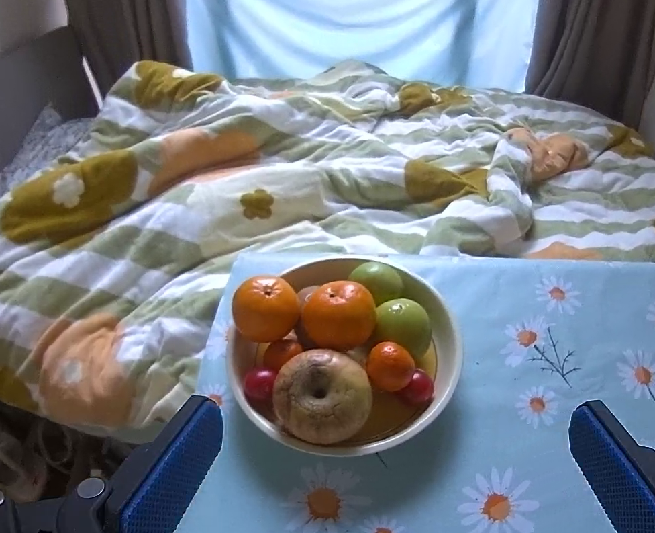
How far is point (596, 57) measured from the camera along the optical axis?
1124mm

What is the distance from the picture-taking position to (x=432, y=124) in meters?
1.058

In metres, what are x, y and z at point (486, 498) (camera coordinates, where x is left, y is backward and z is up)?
(-0.116, -0.264, -0.178)

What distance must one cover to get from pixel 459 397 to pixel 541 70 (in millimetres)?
1410

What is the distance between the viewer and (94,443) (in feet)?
2.478

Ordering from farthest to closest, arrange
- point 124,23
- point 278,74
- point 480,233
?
point 278,74, point 124,23, point 480,233

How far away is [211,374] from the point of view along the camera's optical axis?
14.40 inches

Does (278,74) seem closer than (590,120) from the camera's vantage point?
No

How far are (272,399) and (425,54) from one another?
146.5 centimetres

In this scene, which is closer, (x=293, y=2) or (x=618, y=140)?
(x=618, y=140)

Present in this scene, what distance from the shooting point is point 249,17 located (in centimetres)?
134.6

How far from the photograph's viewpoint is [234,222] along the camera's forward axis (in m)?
0.777

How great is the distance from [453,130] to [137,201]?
0.791 metres

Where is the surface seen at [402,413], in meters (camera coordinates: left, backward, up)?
(-0.058, -0.313, -0.117)

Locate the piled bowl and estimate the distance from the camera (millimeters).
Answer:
(448, 355), 334 millimeters

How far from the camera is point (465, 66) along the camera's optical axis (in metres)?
1.405

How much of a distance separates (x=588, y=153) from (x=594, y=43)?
0.612 metres

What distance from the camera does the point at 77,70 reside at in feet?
4.064
